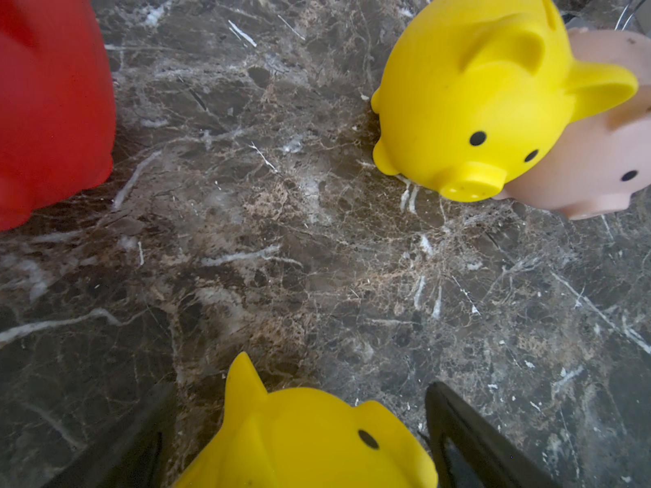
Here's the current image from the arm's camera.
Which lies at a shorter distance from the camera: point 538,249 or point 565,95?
Point 565,95 is nearer.
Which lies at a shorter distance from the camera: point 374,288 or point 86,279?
Point 86,279 is nearer.
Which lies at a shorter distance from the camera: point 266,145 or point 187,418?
Point 187,418 is nearer.
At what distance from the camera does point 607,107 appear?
153 mm, roughly.
